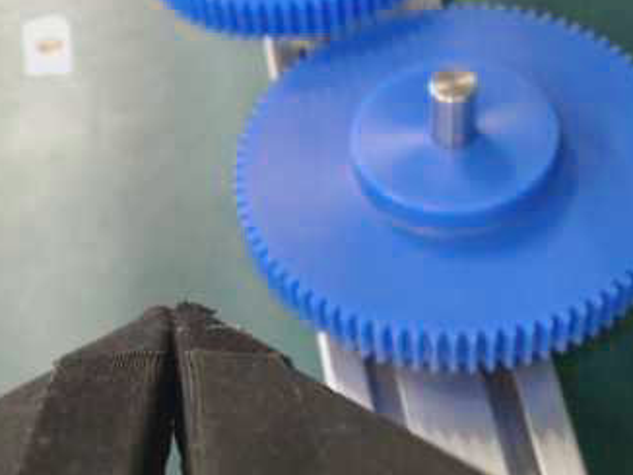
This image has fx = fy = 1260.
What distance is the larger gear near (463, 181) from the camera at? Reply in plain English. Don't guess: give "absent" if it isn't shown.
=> The camera is 32.8 centimetres from the larger gear near (463, 181).
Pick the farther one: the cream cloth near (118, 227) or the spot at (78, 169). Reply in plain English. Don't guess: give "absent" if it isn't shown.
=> absent
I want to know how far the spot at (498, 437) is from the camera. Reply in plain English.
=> I'd estimate 33.5 centimetres.
